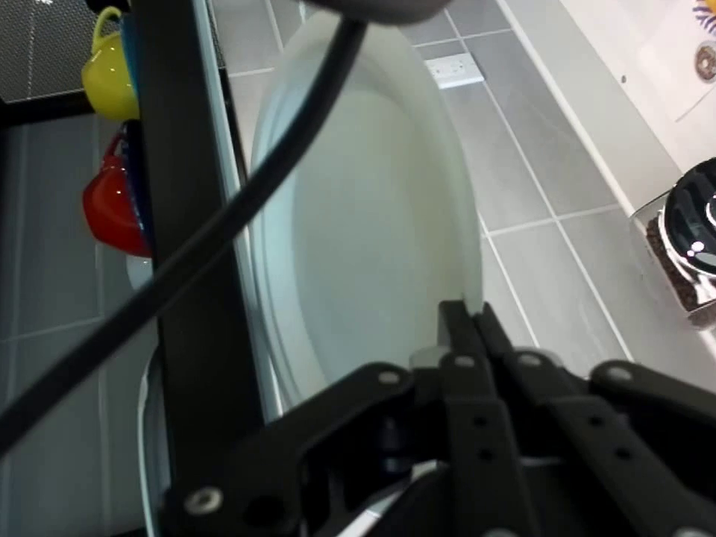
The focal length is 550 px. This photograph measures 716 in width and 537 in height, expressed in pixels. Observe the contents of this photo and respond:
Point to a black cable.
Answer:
(248, 209)

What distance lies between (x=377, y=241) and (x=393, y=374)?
11.7cm

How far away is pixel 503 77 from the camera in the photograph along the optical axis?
0.911 m

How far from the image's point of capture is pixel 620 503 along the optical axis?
0.252 ft

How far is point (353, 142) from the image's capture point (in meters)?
0.232

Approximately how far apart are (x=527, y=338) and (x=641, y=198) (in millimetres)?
282

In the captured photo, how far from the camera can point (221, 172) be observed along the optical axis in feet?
1.242

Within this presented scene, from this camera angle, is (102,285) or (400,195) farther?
(102,285)

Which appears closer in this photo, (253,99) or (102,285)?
(102,285)

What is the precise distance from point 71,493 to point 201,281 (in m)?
0.412

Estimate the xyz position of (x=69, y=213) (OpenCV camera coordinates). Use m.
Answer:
(-0.404, -0.077, 0.779)

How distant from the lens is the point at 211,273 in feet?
1.085

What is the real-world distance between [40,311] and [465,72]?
73.1 cm

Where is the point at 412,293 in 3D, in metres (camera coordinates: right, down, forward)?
(0.022, 0.010, 0.216)

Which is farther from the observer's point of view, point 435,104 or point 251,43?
point 251,43

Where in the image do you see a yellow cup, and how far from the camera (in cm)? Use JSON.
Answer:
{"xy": [111, 78], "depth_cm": 53.1}

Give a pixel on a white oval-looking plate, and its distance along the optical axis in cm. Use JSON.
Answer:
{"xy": [367, 209], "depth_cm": 23.3}

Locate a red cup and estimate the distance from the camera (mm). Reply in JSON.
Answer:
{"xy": [112, 209], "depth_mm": 453}

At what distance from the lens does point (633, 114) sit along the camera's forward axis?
849 millimetres

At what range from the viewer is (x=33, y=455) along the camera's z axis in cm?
61.5

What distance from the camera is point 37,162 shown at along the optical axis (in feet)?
2.709
